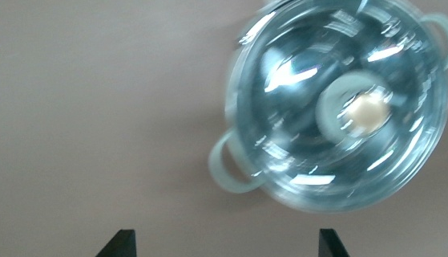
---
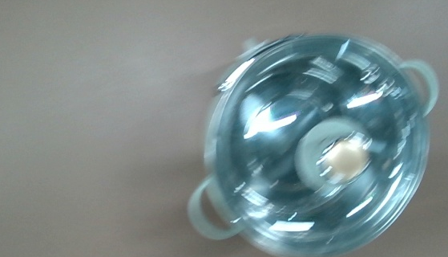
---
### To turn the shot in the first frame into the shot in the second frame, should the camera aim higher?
yes

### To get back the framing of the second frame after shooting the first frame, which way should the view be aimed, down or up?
up

